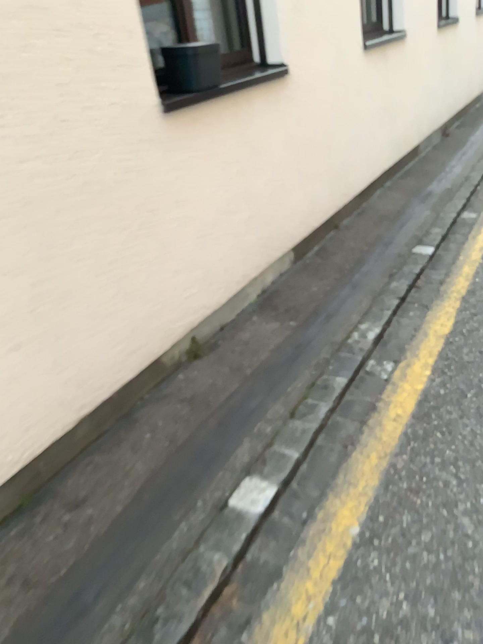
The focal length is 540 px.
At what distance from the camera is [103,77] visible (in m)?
1.90

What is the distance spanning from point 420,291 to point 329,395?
3.72ft

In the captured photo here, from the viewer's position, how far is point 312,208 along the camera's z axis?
11.9 feet

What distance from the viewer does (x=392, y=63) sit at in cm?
482

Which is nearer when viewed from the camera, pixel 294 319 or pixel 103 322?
pixel 103 322

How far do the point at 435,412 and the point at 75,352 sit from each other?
4.43 ft

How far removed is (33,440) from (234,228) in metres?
1.47

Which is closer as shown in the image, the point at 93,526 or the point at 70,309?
the point at 93,526

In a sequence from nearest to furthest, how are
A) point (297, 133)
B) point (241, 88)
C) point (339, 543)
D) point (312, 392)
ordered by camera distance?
1. point (339, 543)
2. point (312, 392)
3. point (241, 88)
4. point (297, 133)

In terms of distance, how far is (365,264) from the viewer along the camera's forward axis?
3.34 m

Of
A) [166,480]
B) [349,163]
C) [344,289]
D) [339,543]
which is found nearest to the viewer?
[339,543]

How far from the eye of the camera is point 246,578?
1.52 m

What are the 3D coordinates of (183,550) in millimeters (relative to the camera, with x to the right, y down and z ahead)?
(-166, 690, 1578)

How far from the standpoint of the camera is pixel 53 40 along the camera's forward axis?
1702 millimetres

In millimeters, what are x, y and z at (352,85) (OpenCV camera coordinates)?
(833, -1709, 4020)

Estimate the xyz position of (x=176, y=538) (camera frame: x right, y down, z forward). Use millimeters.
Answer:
(-192, 668, 1614)

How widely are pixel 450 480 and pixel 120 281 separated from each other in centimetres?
136

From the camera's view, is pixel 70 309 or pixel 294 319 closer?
pixel 70 309

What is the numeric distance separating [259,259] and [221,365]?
84cm

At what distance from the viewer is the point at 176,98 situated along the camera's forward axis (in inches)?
91.0

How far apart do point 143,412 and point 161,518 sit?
0.58m

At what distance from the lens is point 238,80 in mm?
2686

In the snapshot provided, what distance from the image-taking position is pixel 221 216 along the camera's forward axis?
8.77 ft
